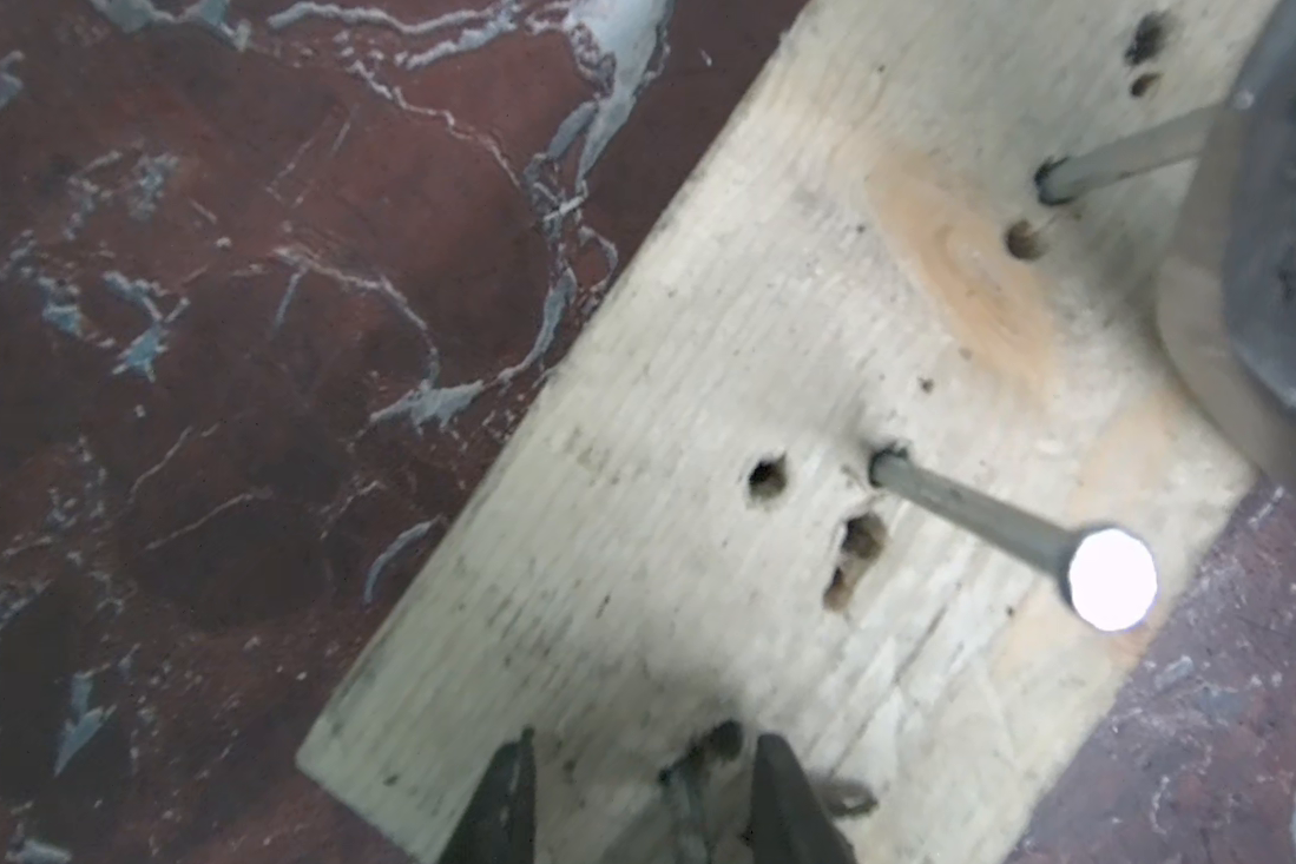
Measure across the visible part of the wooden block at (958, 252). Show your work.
Actual span ≈ 7.0 cm
Opposite edges: (742, 105), (1207, 422)
Span in pixels = √((1207 - 742)² + (422 - 105)²) = 563 px
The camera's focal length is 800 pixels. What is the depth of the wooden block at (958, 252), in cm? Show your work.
Distance from the camera = focal length · actual span / span in pixels = 800 · 7.0 / 563 = 9.9 cm
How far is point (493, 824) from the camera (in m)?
0.078
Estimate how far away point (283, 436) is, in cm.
13.7
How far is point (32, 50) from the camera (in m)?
0.138
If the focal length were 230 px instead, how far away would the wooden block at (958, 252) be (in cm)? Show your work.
Distance from the camera = focal length · actual span / span in pixels = 230 · 7.0 / 563 = 2.9 cm
